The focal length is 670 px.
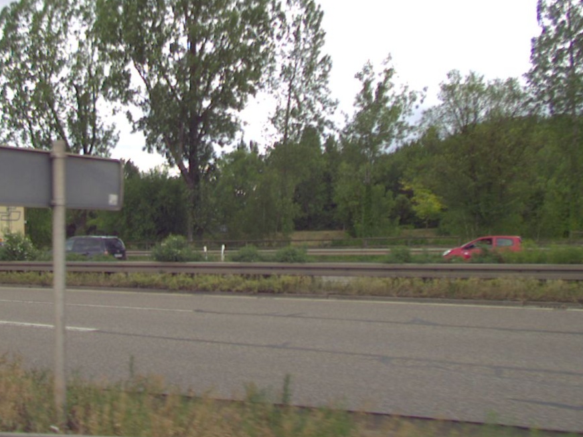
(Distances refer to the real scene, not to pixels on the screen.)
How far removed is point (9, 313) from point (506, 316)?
31.8 ft

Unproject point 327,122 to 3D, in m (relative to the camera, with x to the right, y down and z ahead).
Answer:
(2.17, -6.11, 45.54)

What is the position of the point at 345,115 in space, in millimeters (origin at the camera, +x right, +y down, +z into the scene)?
(3383, -6648, 46312)

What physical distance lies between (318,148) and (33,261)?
26.6m

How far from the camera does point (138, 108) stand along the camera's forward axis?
144 feet

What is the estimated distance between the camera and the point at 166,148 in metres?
51.1

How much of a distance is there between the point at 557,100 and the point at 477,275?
25418mm

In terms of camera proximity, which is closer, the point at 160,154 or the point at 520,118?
the point at 520,118

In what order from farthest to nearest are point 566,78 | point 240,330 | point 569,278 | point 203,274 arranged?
1. point 566,78
2. point 203,274
3. point 569,278
4. point 240,330

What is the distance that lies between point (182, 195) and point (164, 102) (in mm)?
9503

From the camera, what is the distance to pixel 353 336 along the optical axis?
10.2 meters

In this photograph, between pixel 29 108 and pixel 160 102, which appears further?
pixel 29 108

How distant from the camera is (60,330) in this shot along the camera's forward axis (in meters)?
10.6

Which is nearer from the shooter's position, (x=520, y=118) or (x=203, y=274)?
(x=203, y=274)

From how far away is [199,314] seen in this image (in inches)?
530

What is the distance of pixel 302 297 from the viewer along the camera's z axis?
16.4 metres

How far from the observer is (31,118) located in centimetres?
4763

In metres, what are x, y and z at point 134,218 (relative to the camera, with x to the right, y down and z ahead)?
(-11.99, -0.03, 49.88)

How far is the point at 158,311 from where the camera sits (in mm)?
13729

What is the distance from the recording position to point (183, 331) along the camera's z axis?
10485 mm

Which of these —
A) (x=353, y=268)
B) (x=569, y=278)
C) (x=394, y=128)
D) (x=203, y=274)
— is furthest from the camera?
(x=394, y=128)

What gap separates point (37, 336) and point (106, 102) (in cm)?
4651

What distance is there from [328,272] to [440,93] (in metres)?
29.3
